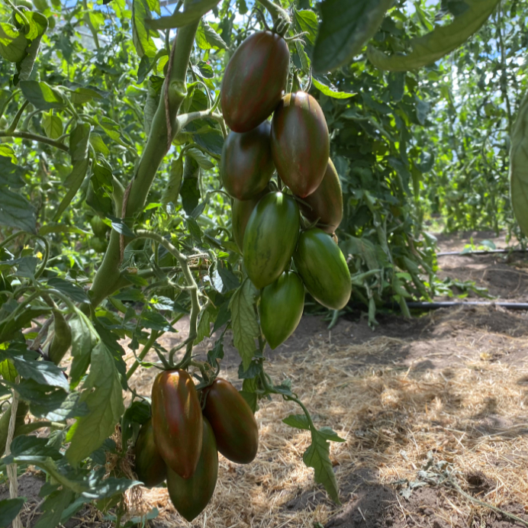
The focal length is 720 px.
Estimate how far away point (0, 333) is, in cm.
55.6
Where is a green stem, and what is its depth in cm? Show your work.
Position in the image: (149, 156)
Opposite edges: (94, 304), (191, 0)
Span in the image = sqrt((191 - 94)^2 + (304 - 0)^2) = 319 px
Physical span: about 25.4 cm
Distance from the camera = focal length * physical span / span in the image = 720 * 25.4 / 319 = 57.3 cm
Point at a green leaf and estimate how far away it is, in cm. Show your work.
Position in the image: (97, 405)
Opposite edges: (78, 462), (111, 352)
Span in the image = sqrt((111 - 78)^2 + (462 - 352)^2) = 115 px
Physical span: about 8.1 cm
Distance from the camera = focal length * physical span / span in the image = 720 * 8.1 / 115 = 50.7 cm
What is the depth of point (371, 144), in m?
1.817
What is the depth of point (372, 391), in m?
1.273
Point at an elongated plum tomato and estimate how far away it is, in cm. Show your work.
Position in the image: (177, 421)
Opposite edges: (171, 370), (184, 478)
Span in the image = sqrt((184 - 171)^2 + (478 - 370)^2) = 109 px
Physical span: about 8.7 cm
Distance from the camera = focal length * physical span / span in the image = 720 * 8.7 / 109 = 57.5 cm
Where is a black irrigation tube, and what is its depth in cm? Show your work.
Position in the image: (481, 252)
Opposite edges: (436, 254), (527, 250)
Span in the image = sqrt((527 - 436)^2 + (254 - 250)^2) = 91 px
Physical span: about 34.0 cm
Distance from the camera = focal length * physical span / span in the image = 720 * 34.0 / 91 = 269.0 cm
